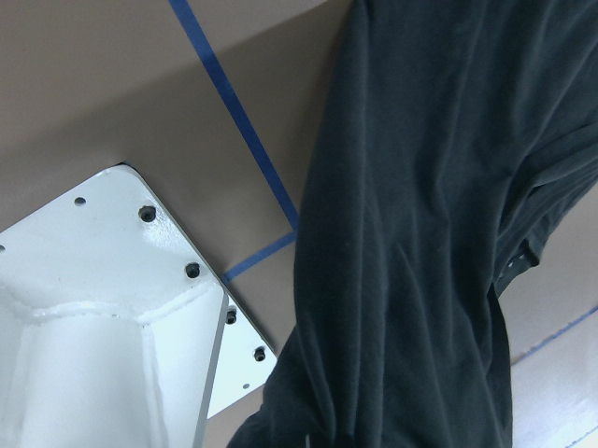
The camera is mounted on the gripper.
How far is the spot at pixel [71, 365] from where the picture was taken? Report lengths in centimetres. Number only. 29.7
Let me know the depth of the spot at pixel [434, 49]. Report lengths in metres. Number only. 0.329
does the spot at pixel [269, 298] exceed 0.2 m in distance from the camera yes
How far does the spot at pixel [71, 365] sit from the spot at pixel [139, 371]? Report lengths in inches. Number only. 1.8
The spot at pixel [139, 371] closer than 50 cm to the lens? yes
